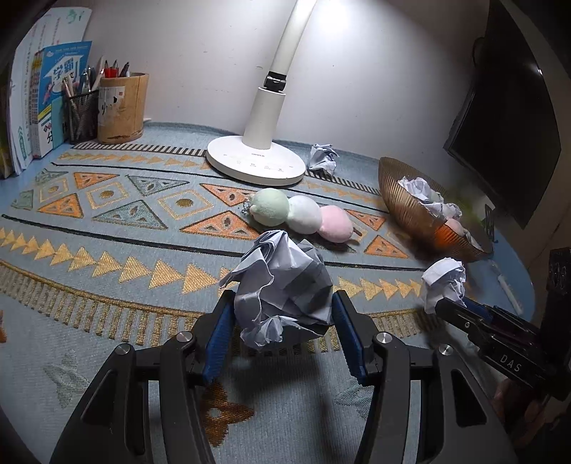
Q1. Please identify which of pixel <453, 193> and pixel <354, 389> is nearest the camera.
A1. Pixel <354, 389>.

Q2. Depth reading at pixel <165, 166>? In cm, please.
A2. 25.6 centimeters.

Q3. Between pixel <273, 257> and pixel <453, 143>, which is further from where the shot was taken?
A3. Pixel <453, 143>.

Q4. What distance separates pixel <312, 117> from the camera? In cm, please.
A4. 38.3 centimeters.

